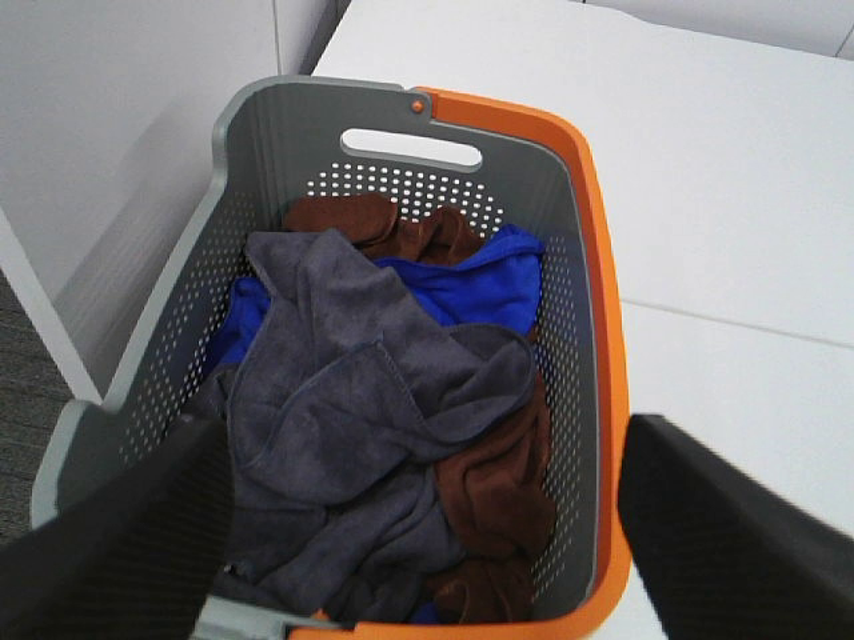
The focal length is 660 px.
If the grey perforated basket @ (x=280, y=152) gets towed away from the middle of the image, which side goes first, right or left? left
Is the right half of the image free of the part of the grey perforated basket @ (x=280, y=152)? yes
